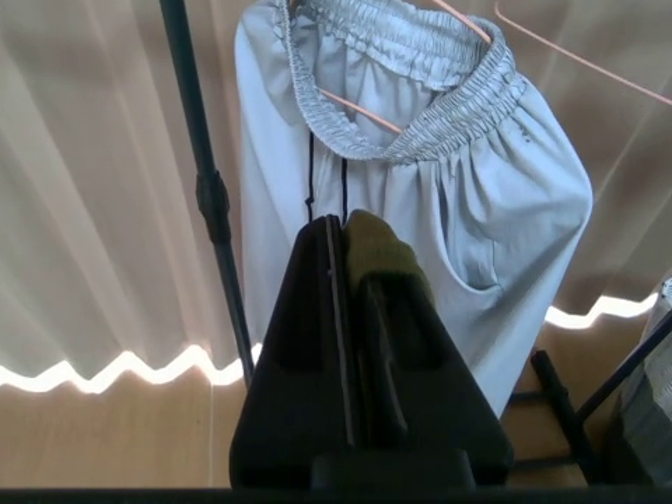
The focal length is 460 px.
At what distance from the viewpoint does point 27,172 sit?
0.70 meters

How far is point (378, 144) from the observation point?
416 mm

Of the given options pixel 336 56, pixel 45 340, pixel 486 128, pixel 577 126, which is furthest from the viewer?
pixel 45 340

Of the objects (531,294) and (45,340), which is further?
(45,340)

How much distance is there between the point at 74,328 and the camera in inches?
39.92

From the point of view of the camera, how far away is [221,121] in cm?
68.0

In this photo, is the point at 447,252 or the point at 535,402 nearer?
the point at 447,252

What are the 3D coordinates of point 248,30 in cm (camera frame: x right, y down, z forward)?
(-9.2, -23.1, 46.9)

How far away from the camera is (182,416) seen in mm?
1112

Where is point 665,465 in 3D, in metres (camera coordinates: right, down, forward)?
(0.600, 0.391, 0.871)

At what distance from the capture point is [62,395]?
3.719 ft

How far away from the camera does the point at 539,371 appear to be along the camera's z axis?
1.21 m

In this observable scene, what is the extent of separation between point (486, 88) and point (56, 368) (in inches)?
47.73

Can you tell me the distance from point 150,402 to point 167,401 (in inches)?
1.67

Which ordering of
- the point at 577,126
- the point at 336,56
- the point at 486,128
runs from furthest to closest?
the point at 577,126, the point at 336,56, the point at 486,128

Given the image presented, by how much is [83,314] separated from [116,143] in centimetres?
49.1

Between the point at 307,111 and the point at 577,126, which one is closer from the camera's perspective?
the point at 307,111

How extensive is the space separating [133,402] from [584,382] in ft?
3.76

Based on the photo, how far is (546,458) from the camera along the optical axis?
3.537 feet

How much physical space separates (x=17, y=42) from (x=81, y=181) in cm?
22.4

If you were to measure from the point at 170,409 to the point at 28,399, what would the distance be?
1.222 ft

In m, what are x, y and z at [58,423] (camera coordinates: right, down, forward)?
(-0.688, 0.424, 1.085)

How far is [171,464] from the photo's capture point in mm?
1036
